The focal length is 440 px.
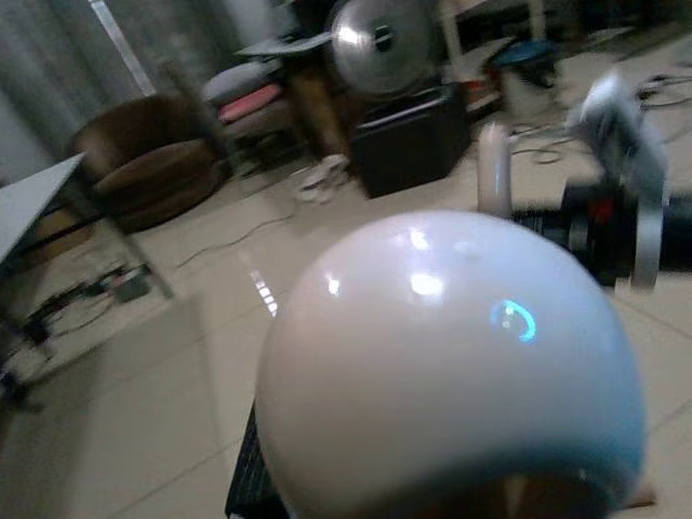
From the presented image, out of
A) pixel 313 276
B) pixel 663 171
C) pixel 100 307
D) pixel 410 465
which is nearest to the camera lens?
pixel 410 465

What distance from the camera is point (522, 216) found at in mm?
292

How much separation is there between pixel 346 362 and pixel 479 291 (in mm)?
24

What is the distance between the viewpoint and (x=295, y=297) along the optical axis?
0.265 feet

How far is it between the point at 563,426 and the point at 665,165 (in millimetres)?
232

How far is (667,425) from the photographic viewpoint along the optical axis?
2.708 feet

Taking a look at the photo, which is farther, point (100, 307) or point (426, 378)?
point (100, 307)

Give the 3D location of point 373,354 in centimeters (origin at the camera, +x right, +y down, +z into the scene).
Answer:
(0.4, 1.4, 6.4)

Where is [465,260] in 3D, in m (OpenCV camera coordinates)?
(0.020, 0.000, 0.074)

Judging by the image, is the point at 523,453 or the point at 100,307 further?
the point at 100,307

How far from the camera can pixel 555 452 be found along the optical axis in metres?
0.07

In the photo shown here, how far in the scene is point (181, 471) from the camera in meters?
1.07

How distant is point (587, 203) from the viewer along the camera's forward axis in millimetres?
267

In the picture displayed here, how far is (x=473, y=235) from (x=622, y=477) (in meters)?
0.09

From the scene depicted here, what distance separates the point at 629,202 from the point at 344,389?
25.2 cm

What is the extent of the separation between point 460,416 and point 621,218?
245mm

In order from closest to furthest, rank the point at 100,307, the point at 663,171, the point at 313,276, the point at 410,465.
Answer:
1. the point at 410,465
2. the point at 313,276
3. the point at 663,171
4. the point at 100,307

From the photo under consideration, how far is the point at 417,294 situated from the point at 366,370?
1.4 cm

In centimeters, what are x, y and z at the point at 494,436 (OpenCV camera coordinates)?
(2.0, 2.4, 6.0)

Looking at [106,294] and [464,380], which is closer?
[464,380]

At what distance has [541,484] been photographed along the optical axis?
7.0cm

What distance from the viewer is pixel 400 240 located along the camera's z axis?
80 millimetres

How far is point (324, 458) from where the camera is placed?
6.4cm
